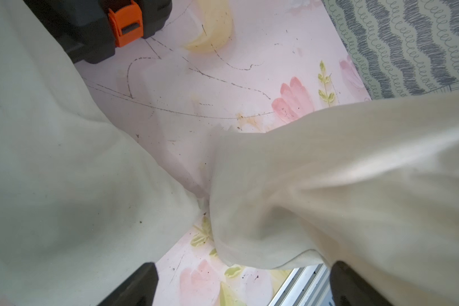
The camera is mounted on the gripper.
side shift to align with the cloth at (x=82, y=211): 12.0 cm left
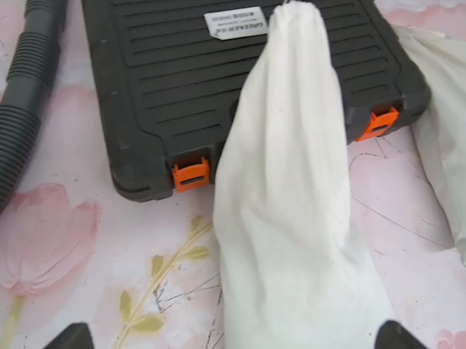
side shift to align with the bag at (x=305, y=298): 5.4 cm right
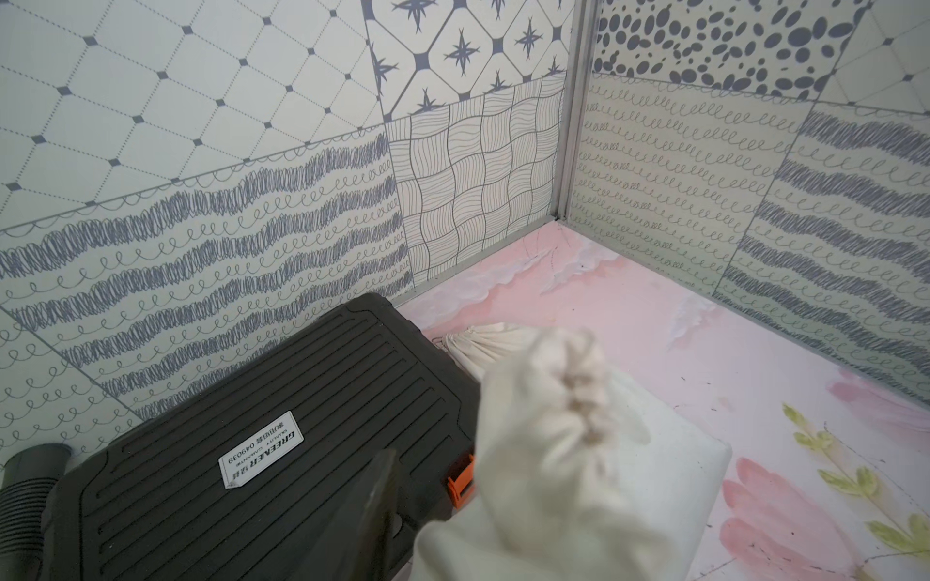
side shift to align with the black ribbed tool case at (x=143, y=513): 27.1 cm left
